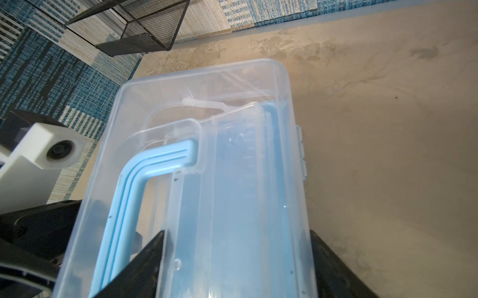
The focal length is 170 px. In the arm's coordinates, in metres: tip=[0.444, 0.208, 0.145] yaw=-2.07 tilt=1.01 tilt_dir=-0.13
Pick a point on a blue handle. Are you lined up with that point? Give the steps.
Blue handle: pixel (156, 162)
Where the gripper would land if it went straight down: (289, 237)
Error right in the image ≈ -0.051 m
Error up in the image ≈ 0.047 m
Image right, in the arm's axes = (cos(yaw), sin(yaw)) = (cos(-2.07), sin(-2.07)) = (-0.479, -0.878)
Image up, in the arm's axes = (-sin(yaw), cos(yaw)) = (0.878, -0.479)
Move = error right × image right + error up × image up = -0.051 × (-0.479, -0.878) + 0.047 × (0.878, -0.479) = (0.066, 0.022) m
Goal = tip + move = (0.444, 0.208) + (0.066, 0.022) = (0.510, 0.230) m
Distance to move = √(0.066² + 0.022²) = 0.070 m
Lined up (within 0.02 m)? 0.070 ≥ 0.02, so no
